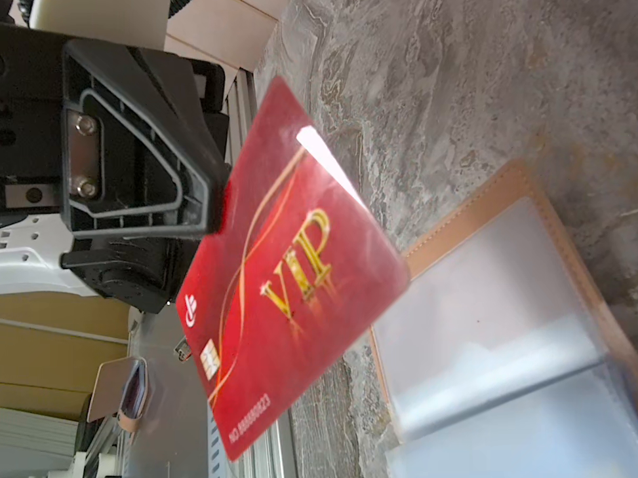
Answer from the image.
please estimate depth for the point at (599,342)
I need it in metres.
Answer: 0.142 metres
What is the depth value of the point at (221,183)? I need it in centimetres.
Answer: 11.6 centimetres
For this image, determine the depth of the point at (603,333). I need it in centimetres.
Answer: 14.3 centimetres
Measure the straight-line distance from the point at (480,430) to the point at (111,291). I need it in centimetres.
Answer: 28.6 centimetres
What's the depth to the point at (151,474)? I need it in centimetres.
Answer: 52.1 centimetres
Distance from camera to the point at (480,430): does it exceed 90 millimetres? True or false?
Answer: true
